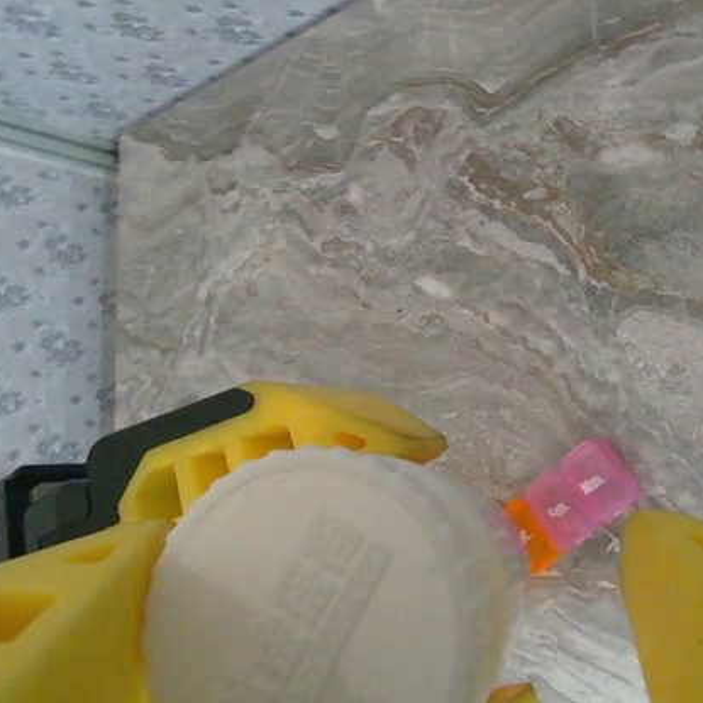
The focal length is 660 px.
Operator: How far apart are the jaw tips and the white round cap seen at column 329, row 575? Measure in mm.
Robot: approx. 19 mm
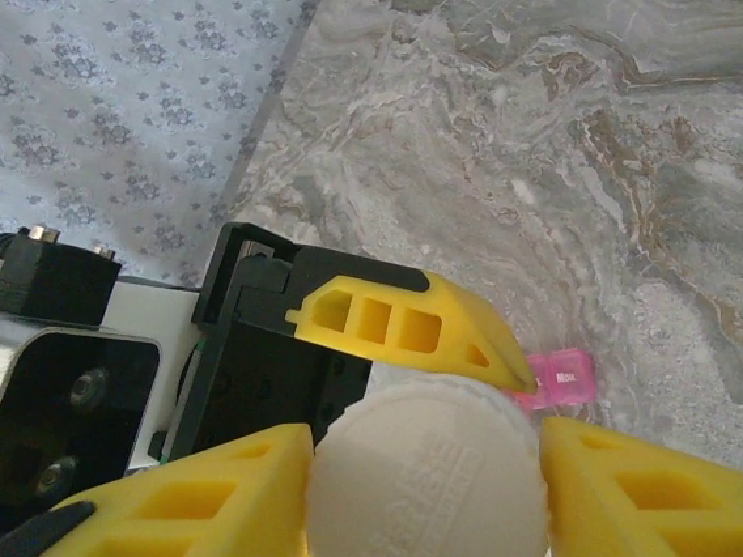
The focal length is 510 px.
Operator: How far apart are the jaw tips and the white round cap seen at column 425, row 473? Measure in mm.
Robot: approx. 9 mm
